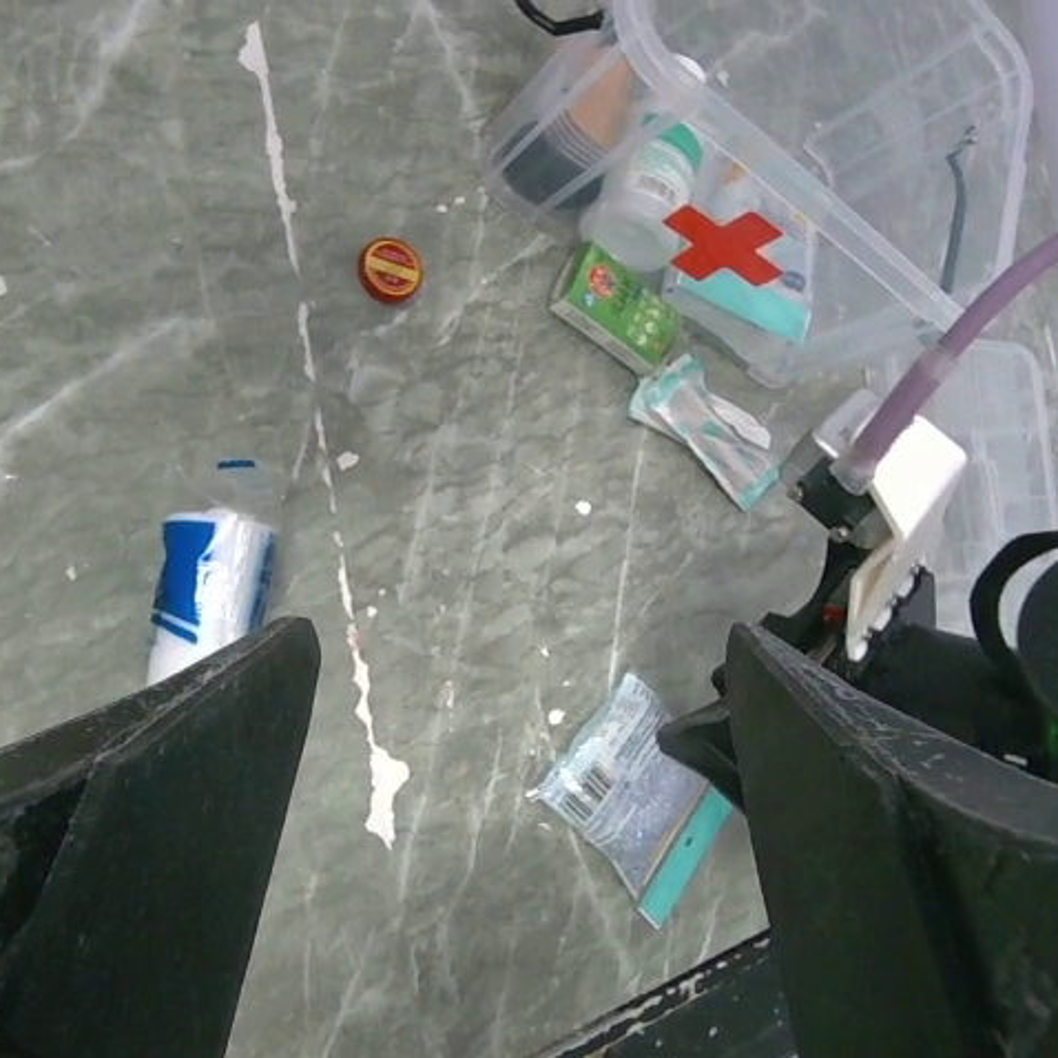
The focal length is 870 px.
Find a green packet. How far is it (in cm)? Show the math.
Position in the image: (603, 299)
Edge pixels: (563, 270), (669, 347)
Apparent size = √((669 - 563)² + (347 - 270)²) = 131 px
Actual size ≈ 6.1 cm
Depth = focal length × actual size / apparent size = 870 × 6.1 / 131 = 40.5 cm
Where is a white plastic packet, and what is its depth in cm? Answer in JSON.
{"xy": [676, 403], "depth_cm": 41.9}
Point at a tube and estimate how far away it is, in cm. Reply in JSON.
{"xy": [937, 364], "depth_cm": 23.7}
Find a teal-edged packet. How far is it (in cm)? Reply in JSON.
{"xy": [627, 797], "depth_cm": 39.1}
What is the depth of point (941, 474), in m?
0.28
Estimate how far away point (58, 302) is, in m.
0.29
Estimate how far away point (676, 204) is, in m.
0.36
